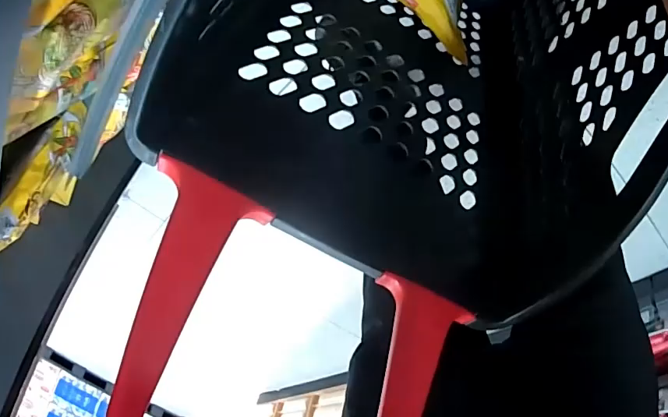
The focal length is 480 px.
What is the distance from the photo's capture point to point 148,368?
29.4 centimetres

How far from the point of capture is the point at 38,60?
33.4 centimetres

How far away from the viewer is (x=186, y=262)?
33.3 cm

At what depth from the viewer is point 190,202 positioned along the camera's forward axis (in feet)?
1.157

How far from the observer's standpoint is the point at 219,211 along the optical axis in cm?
36.3

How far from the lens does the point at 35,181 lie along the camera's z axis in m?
0.558

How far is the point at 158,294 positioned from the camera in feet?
1.032

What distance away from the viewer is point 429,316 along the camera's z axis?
412mm

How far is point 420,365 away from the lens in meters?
0.392

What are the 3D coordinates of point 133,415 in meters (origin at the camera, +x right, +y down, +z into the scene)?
(-0.137, 0.137, 0.279)
